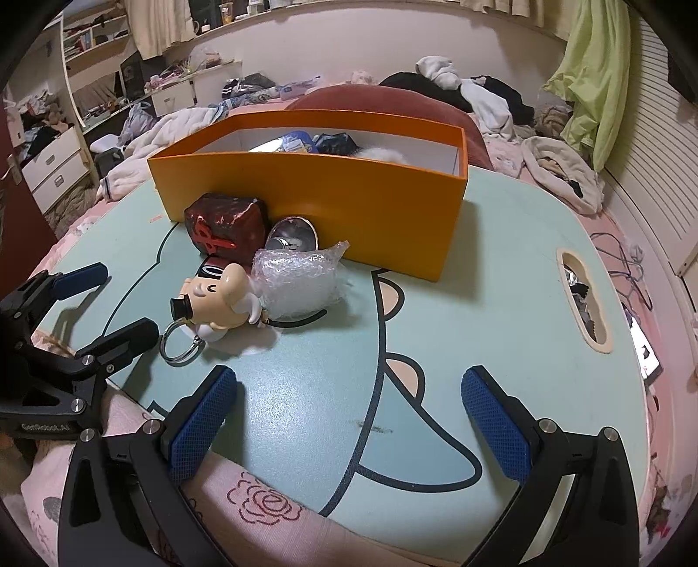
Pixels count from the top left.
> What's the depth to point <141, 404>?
10.1 centimetres
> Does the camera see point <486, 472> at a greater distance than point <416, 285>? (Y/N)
N
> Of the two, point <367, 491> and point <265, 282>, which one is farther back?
Point <265, 282>
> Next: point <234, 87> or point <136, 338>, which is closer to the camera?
Point <136, 338>
